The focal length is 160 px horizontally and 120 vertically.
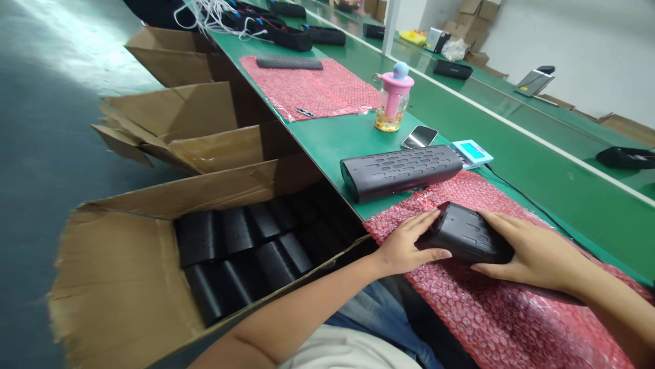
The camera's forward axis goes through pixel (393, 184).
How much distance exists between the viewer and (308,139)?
1.332 feet

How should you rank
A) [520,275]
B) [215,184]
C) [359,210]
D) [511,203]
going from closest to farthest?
[520,275] < [359,210] < [511,203] < [215,184]

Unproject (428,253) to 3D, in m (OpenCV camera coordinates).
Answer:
(0.047, 0.123, 0.218)

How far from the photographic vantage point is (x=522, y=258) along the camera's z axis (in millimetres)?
186

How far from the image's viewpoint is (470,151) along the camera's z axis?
429 mm

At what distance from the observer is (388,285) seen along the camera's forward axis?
1.045 ft

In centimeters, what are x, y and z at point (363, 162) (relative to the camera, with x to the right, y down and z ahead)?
(-4.9, -4.6, 26.3)

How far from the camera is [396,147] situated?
1.460 feet

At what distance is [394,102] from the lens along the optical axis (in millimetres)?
400

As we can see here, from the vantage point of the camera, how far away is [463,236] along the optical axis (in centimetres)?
21.4

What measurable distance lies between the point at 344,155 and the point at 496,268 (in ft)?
1.274

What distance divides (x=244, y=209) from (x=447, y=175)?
2.806ft

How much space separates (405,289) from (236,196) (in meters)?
0.777

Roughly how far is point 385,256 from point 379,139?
0.380 m

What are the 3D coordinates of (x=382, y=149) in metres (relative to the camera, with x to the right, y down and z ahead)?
(-0.029, -0.123, 0.430)

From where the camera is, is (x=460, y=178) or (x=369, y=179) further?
(x=460, y=178)

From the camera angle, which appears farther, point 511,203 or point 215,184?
point 215,184

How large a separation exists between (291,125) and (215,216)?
23.66 inches

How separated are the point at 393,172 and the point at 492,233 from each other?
184mm

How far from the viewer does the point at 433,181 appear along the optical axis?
0.313m

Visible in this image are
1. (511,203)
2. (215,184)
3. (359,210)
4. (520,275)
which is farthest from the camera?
(215,184)

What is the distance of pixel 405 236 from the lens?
23.0 cm
